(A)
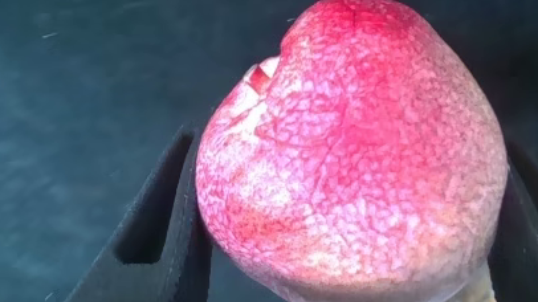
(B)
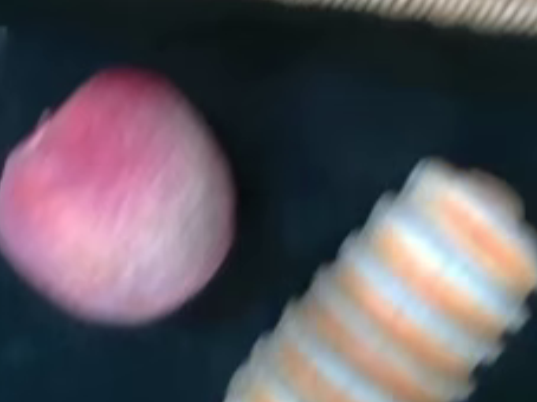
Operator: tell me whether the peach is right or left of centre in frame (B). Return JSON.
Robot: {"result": "left"}
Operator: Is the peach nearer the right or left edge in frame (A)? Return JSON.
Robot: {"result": "right"}
